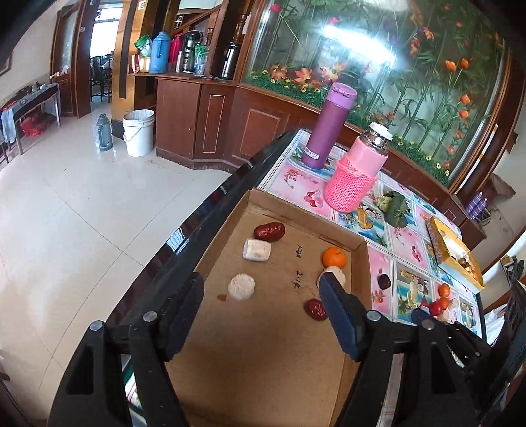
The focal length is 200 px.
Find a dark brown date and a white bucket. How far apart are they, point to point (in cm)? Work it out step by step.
Dark brown date: pixel (271, 232), depth ≈ 27.1 cm
White bucket: pixel (137, 123), depth ≈ 128.7 cm
Difference across the image ≈ 131.2 cm
Depth difference = 128.7 - 27.1 = 101.6 cm
Straight-line distance = √(difference across the image² + depth difference²) = √(131.2² + 101.6²) = 165.9 cm
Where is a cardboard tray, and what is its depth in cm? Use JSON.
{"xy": [254, 362], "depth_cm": 17.2}
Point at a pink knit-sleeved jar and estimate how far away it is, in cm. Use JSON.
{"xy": [357, 171], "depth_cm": 31.7}
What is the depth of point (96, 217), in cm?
101.0
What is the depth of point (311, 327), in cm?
21.3
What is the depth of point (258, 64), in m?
1.081
